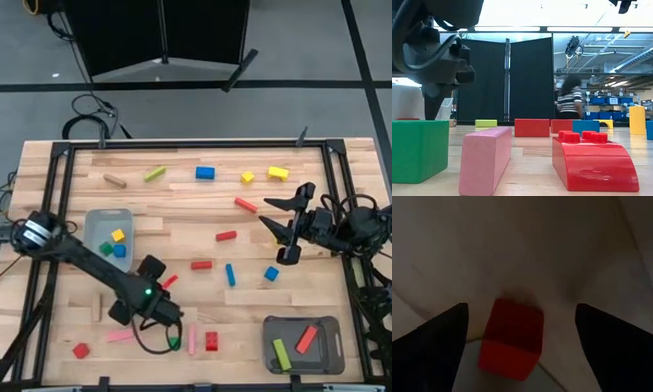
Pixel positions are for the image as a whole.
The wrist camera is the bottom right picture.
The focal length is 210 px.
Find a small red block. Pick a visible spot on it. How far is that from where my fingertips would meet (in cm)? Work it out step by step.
Where the fingertips would meet: pixel (524, 314), depth ≈ 11.0 cm
Small red block: pixel (512, 337), depth ≈ 10.5 cm
Ahead = object depth - fingertip depth = 10.5 - 11.0 = -0.5 cm
Right of the fingertips ≈ -0.6 cm
Down from the fingertips ≈ 1.1 cm
Distance = √(ahead² + right² + down²) = √((-0.5)² + (-0.6)² + 1.1²) = 1.3 cm
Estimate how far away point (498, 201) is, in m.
0.09
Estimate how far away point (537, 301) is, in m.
0.12
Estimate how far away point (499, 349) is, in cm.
10.6
